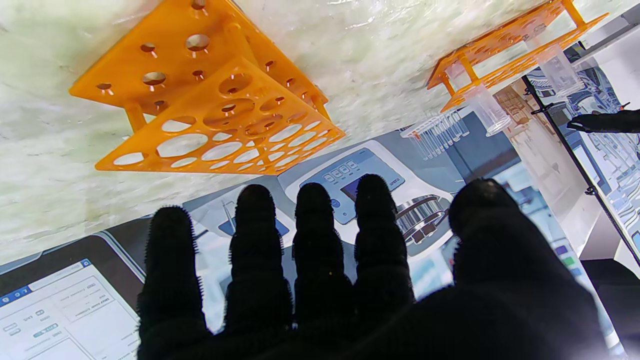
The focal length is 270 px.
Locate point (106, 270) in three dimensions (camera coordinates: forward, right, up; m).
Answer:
(0.495, -0.388, -0.165)

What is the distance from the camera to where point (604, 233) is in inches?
67.66

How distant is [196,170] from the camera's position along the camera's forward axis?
200mm

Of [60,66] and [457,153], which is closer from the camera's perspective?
[60,66]

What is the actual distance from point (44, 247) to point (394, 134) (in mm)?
961

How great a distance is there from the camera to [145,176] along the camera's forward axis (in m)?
0.308

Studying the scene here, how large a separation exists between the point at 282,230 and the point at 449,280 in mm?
536

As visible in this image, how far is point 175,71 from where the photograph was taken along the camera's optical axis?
168mm

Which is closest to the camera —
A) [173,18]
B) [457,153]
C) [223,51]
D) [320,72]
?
[173,18]

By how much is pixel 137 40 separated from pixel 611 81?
4123 mm

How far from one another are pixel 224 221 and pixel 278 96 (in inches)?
20.13

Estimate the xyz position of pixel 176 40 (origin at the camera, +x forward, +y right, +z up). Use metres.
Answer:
(0.148, -0.077, 0.076)

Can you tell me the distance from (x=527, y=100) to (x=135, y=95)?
2928 mm

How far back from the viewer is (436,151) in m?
1.093

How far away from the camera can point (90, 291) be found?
475 millimetres

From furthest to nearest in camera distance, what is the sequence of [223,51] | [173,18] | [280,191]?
[280,191], [223,51], [173,18]

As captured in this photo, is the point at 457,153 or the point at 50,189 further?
the point at 457,153

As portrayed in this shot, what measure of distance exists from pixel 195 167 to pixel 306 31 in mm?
128

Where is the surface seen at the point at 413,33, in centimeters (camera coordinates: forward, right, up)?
(27.4, 9.6, 14.9)

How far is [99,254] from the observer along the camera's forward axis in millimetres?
499

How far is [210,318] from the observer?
1.740ft

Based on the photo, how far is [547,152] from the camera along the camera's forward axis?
2213 mm

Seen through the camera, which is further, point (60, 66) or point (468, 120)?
point (468, 120)
